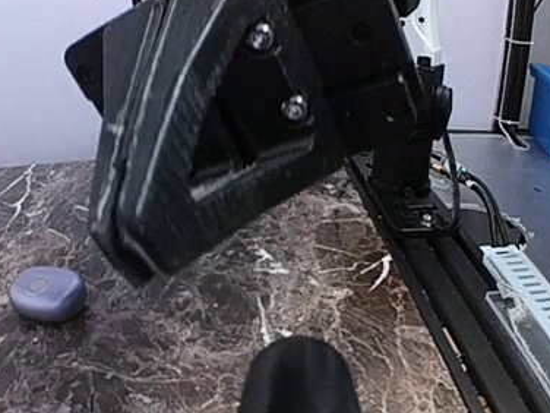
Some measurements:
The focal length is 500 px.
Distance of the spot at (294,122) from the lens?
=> 12.9 cm
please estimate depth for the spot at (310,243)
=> 44.6 cm
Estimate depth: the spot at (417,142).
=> 48.5 cm
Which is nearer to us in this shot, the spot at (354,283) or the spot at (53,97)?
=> the spot at (354,283)
